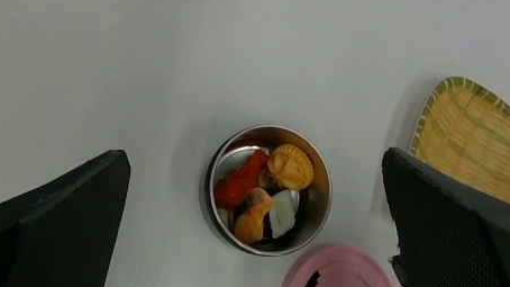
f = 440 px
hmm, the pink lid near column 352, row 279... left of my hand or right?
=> Right
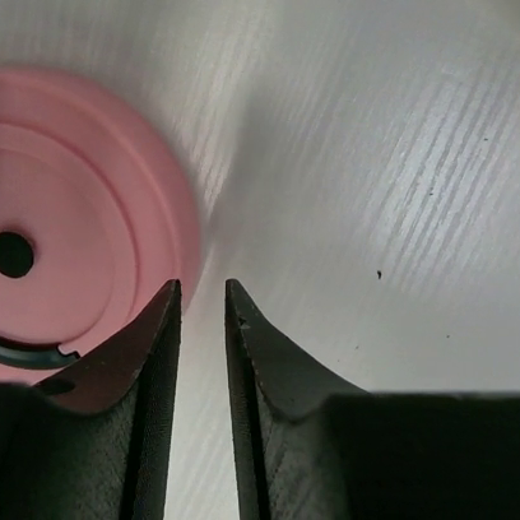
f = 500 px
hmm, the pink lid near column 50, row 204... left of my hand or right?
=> Left
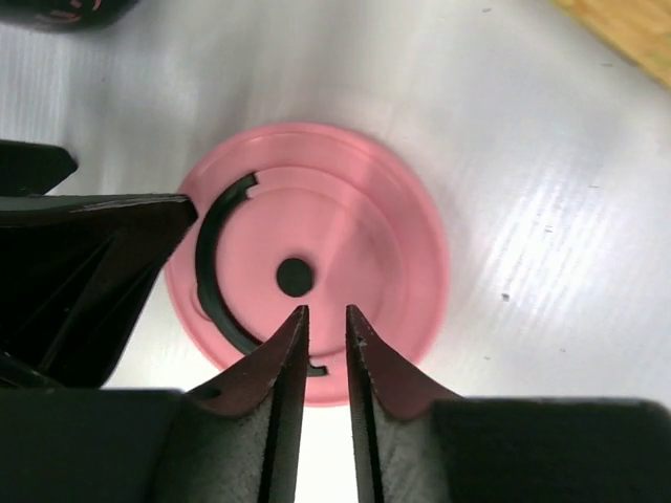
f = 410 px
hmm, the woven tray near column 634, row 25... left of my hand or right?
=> Right
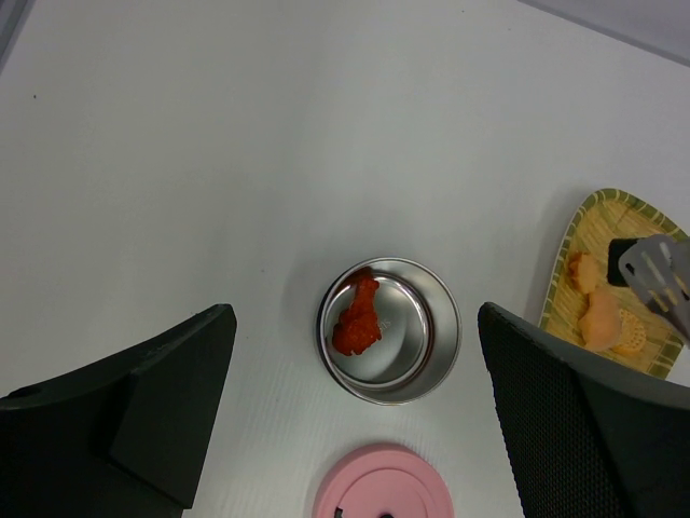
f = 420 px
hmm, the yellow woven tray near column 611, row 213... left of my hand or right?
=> Right
